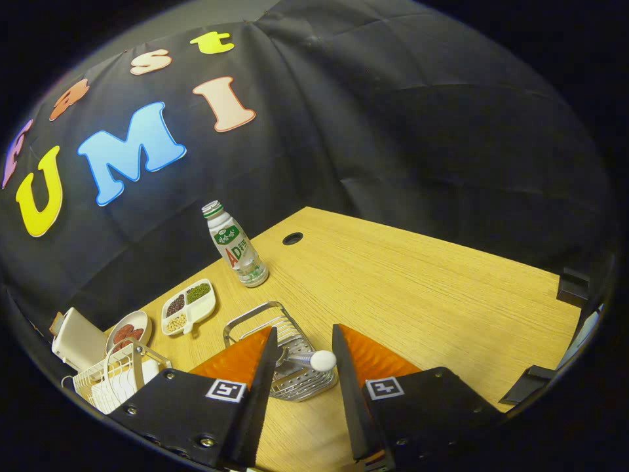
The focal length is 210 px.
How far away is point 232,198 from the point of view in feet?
2.29

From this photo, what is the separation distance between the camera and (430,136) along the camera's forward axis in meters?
0.51

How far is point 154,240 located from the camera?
55.5cm

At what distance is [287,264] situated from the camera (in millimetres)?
434

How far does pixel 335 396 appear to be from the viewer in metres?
0.16

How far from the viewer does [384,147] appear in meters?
0.65

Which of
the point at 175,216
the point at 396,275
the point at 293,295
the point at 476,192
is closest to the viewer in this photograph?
the point at 396,275

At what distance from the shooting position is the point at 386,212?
80.5 cm

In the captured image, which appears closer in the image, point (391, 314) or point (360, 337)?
point (360, 337)

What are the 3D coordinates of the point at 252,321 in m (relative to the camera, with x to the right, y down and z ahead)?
(-0.098, 0.156, 0.308)

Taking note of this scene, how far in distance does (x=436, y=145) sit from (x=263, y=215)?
2.122 ft

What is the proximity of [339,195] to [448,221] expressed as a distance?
463 millimetres

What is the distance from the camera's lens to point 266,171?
74.6cm

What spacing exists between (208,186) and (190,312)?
484 mm

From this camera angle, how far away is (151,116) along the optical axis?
46.2 cm

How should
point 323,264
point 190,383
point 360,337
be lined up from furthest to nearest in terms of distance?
point 323,264 → point 360,337 → point 190,383

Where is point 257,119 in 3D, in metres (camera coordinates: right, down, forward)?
(-0.211, -0.516, 0.691)

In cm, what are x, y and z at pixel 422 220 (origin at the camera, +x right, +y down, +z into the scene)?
(39.4, -6.8, 71.6)

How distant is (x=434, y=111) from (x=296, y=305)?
666 mm

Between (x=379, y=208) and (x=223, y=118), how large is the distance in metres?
0.72

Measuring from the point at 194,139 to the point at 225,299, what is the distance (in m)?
0.61

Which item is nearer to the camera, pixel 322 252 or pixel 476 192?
pixel 322 252

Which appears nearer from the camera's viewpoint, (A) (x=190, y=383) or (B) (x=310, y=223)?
(A) (x=190, y=383)
